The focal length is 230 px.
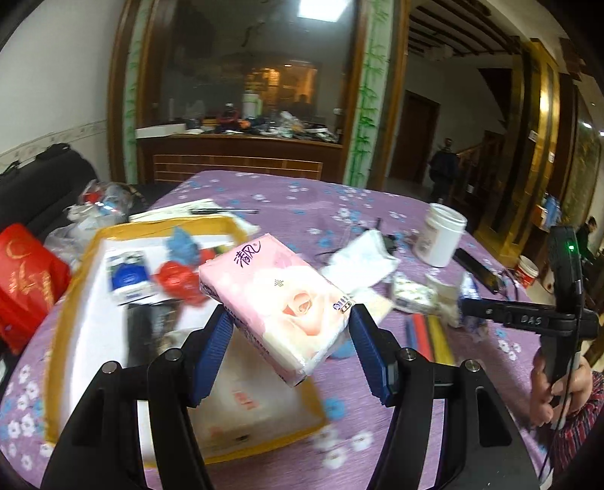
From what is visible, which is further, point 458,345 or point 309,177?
point 309,177

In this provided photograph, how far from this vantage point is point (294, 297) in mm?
111

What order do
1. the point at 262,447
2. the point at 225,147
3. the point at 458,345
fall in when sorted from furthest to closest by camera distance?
the point at 225,147
the point at 458,345
the point at 262,447

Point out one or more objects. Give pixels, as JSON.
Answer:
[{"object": "shallow yellow-rimmed cardboard tray", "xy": [74, 287]}]

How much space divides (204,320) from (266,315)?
165mm

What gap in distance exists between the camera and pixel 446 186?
282.0 cm

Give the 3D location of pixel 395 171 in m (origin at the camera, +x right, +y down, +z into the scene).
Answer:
(1.944, -1.516, 4.395)

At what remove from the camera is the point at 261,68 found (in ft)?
3.474

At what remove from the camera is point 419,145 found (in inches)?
161.12

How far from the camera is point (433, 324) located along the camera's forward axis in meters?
0.251

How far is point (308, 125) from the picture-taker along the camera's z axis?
3.975ft

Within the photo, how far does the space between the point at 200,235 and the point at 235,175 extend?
1.300 feet

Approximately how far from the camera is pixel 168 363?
6.5cm

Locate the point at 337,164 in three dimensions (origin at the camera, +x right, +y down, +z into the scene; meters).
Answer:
(0.201, -0.454, 1.251)

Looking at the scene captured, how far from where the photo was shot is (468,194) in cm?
274.6

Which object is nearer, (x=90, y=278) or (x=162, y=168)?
(x=90, y=278)

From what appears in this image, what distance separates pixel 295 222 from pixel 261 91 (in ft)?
3.632

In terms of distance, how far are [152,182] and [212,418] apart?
1452mm
